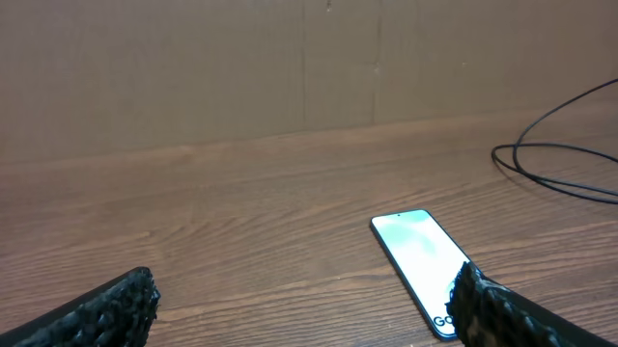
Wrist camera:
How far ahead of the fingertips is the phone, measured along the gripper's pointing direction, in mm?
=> 176
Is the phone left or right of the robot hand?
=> right
